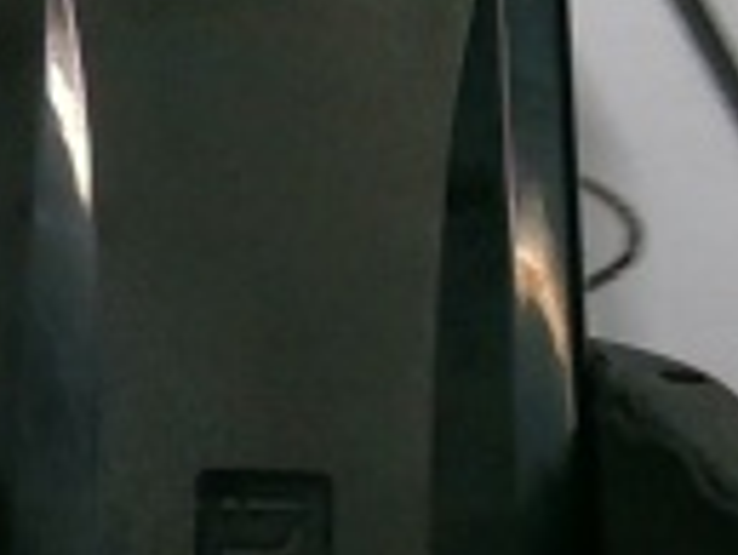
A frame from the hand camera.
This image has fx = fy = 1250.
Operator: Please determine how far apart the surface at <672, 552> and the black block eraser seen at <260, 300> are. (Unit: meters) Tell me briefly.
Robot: 0.030m
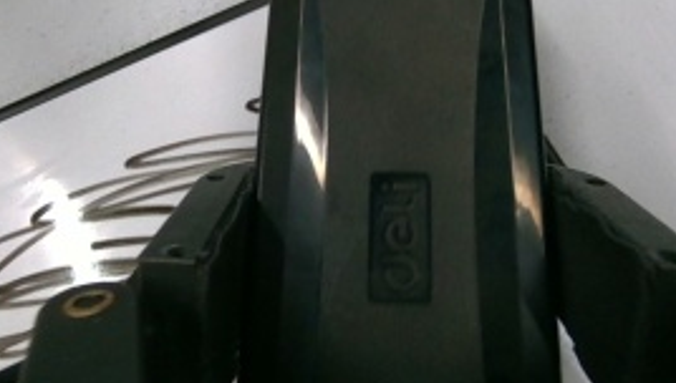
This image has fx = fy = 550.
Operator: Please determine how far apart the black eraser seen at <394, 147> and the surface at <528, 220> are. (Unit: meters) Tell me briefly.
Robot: 0.023m
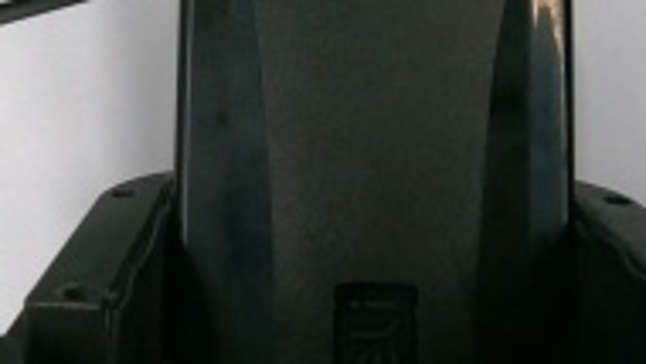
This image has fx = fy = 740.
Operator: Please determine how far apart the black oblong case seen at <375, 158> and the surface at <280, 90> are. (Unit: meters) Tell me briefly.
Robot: 0.013m
